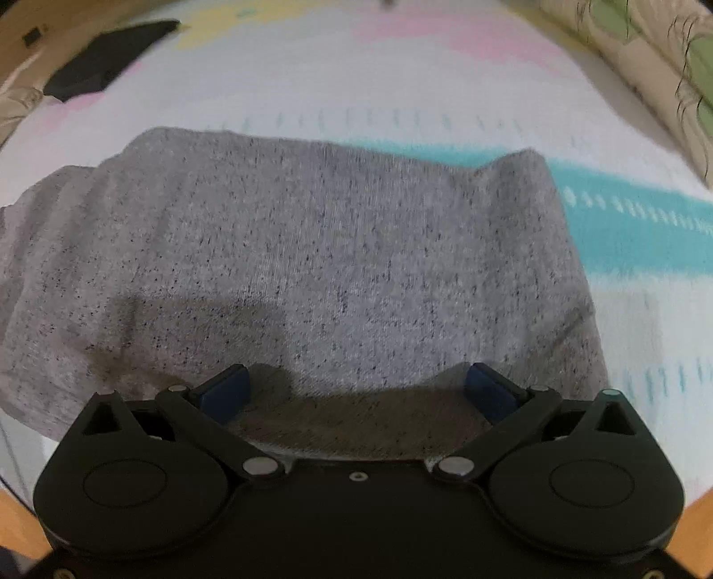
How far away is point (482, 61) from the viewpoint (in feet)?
0.89

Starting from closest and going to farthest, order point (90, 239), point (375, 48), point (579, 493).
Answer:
point (579, 493), point (90, 239), point (375, 48)

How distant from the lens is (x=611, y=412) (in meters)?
0.07

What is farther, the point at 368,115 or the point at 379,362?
the point at 368,115

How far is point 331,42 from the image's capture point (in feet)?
0.94

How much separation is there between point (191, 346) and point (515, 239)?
19.9 centimetres

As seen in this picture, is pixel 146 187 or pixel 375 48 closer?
pixel 146 187

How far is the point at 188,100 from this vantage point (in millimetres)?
248

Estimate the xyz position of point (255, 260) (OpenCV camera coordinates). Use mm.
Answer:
(-65, -25, 186)

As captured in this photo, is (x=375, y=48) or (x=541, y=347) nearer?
(x=541, y=347)

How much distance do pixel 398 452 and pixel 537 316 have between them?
10.4 cm

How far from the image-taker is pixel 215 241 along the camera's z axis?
19.0 centimetres

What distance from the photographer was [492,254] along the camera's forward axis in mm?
188

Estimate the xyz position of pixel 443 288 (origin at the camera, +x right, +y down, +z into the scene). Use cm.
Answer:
(4.4, -0.8, 18.3)

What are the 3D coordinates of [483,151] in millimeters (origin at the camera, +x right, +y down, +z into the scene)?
(89, -114, 219)

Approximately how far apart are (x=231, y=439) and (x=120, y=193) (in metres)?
0.24

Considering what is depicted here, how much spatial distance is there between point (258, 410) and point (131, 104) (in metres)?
0.38

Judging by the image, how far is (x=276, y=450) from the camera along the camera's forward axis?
0.15 meters

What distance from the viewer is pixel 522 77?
0.26 m

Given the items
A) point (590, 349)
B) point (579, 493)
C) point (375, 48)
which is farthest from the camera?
point (375, 48)

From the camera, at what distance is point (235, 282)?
0.594 feet

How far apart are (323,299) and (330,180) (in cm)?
8.5
